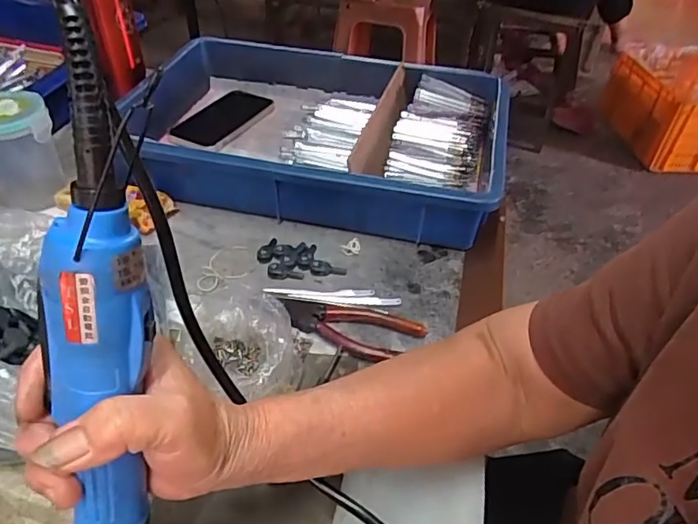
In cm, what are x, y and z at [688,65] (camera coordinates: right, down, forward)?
(104.2, -60.3, 165.3)

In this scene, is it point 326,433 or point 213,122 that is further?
point 213,122

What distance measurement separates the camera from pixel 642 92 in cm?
159.9

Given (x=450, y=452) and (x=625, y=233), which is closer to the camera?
(x=450, y=452)

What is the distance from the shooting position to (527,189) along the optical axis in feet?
5.241

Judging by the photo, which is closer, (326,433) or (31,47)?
(326,433)

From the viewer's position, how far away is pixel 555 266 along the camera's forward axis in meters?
1.384

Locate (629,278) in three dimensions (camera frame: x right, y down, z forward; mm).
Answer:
(143, 8, 274)

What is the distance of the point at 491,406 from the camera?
32.4cm

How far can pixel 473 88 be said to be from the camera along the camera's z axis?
66.9 centimetres

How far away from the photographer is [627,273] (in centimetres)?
27.8

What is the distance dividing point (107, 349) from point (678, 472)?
9.61 inches

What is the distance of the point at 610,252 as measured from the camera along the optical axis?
4.641 feet

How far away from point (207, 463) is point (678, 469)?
207mm

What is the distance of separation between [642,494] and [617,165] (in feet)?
5.250

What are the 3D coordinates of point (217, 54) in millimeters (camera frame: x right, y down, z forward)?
(-180, -282, 736)

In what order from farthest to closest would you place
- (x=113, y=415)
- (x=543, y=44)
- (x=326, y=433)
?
(x=543, y=44), (x=326, y=433), (x=113, y=415)

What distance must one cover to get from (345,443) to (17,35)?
2.905ft

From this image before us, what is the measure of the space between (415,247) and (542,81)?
5.340ft

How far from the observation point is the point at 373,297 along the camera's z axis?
491mm

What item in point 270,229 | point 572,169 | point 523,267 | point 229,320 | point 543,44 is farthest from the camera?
point 543,44

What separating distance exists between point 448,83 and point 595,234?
3.087 ft

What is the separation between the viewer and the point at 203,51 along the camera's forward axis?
2.389ft
